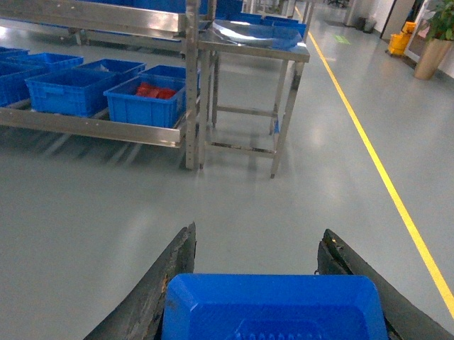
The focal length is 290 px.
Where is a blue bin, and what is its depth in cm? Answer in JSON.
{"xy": [128, 108], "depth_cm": 147.1}
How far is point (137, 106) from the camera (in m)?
1.465
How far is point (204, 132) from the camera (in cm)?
171.9
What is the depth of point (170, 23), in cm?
119.6
